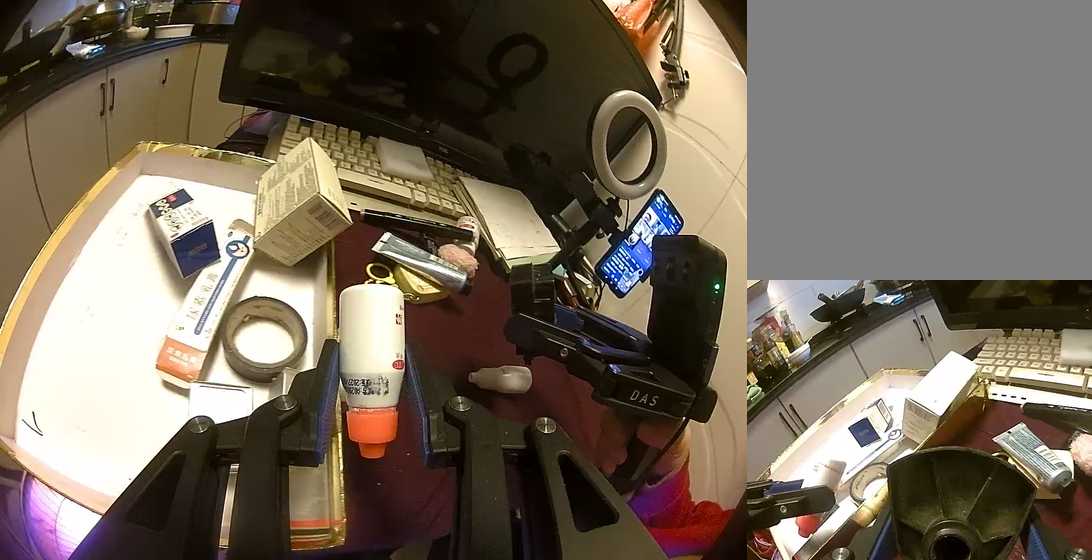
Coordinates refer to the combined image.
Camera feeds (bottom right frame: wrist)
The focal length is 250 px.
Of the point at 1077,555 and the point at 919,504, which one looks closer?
the point at 1077,555

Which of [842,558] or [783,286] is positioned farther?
[783,286]

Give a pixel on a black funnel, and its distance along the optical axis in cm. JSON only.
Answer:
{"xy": [957, 510], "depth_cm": 9.3}

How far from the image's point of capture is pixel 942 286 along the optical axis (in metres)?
0.415

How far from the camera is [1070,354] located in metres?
0.272

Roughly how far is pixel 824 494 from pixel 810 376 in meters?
0.912

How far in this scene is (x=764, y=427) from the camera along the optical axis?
87.3 cm

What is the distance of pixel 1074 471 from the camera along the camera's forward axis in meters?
0.194

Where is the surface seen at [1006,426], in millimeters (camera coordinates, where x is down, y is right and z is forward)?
(6, 102, 282)

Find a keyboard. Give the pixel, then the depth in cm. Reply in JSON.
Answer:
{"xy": [1063, 369], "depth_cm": 27.8}

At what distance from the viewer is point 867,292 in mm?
1391

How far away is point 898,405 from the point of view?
0.413 metres

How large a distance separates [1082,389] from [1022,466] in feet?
0.444

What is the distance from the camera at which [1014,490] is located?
91mm

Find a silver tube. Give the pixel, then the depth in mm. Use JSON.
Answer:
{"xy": [1037, 456], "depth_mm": 189}

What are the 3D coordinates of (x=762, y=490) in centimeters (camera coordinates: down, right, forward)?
(5.7, -14.1, 18.1)

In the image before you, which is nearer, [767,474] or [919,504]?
[919,504]

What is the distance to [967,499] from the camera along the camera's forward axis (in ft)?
0.306

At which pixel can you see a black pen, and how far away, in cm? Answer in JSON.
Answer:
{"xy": [1075, 413], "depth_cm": 21.7}

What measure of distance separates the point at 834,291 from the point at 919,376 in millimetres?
1321

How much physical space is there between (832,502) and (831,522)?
0.072 meters
